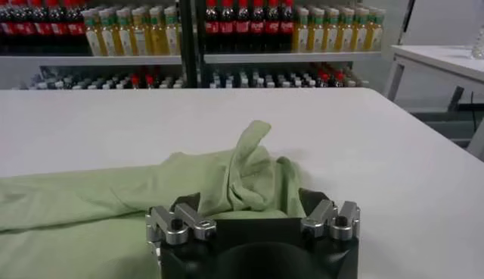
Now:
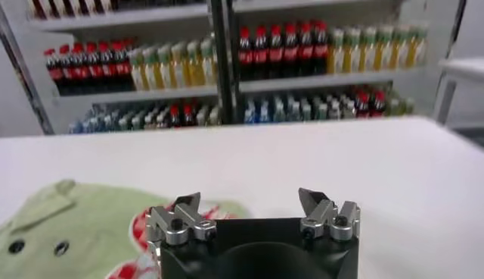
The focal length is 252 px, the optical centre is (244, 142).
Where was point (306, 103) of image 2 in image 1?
[270, 79]
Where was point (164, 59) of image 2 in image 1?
[124, 22]
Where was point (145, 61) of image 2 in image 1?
[102, 22]
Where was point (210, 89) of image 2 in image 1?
[174, 59]
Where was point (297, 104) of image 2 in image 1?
[262, 79]
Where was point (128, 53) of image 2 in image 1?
[82, 12]
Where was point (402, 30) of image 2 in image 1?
[362, 14]
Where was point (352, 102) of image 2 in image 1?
[314, 81]
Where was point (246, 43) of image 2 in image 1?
[212, 12]
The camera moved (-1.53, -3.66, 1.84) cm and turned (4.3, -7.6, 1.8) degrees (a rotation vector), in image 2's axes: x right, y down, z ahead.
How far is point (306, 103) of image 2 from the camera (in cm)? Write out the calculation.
Match in image 1: (270, 79)
Lens distortion: small
Without the rotation = (270, 79) rotated by (-4.3, 7.6, -1.8) degrees = (302, 96)
Shift in y = 96 - 103 = -7 px, too small to triangulate
Depth ≈ 134.0 cm
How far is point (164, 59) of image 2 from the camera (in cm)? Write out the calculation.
Match in image 1: (124, 22)
Lens distortion: small
Without the rotation = (124, 22) rotated by (-4.3, 7.6, -1.8) degrees = (163, 53)
Shift in y = 53 - 59 = -6 px, too small to triangulate
Depth ≈ 123.4 cm
